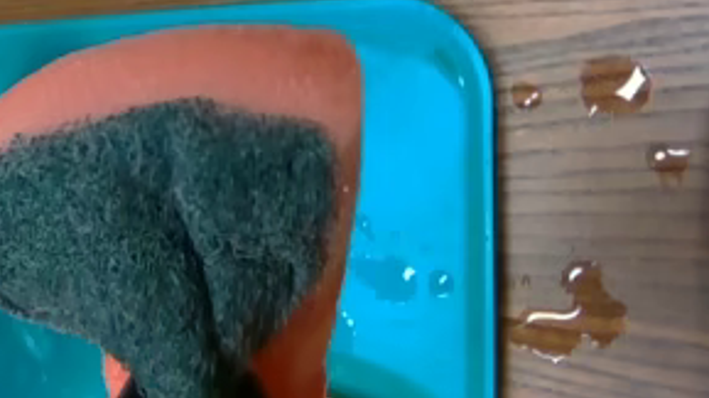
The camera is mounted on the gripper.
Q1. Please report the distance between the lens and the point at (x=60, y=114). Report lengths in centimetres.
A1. 8.8 cm

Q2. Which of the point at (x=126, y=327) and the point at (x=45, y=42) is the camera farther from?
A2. the point at (x=45, y=42)

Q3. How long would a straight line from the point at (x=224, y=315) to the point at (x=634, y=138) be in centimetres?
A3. 28.4 cm

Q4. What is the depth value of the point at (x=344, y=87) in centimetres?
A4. 10.4 cm

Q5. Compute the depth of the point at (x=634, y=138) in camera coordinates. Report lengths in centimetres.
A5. 34.0 cm

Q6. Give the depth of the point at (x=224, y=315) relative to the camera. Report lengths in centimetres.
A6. 8.6 cm

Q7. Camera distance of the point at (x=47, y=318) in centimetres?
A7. 8.7 cm

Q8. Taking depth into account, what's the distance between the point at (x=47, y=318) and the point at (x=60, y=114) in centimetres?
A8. 2.3 cm

